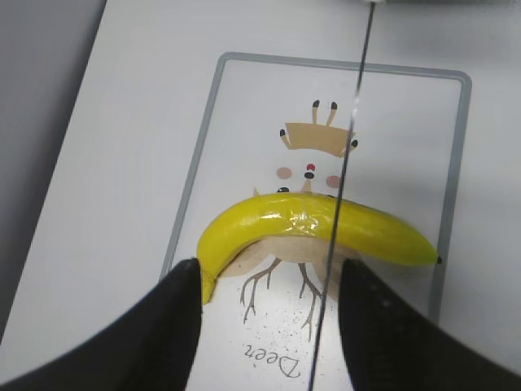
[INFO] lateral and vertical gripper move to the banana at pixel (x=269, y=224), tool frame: Right by 1 millimeter; down by 63 millimeters.
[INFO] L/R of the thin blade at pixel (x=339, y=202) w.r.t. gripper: Right.
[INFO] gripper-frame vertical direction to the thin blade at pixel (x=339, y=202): Down.
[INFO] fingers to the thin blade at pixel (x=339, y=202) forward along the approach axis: 176 millimeters.
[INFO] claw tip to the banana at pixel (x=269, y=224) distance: 181 millimeters.
